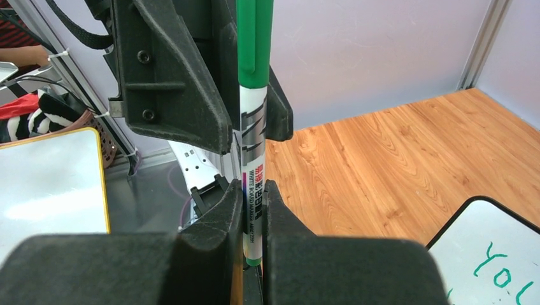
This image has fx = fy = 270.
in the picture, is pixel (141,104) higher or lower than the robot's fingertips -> higher
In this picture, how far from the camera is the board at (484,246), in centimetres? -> 33.6 cm
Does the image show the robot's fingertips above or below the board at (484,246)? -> above
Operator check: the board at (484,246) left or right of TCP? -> right
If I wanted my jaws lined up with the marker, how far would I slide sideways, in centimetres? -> right: 0.3 cm
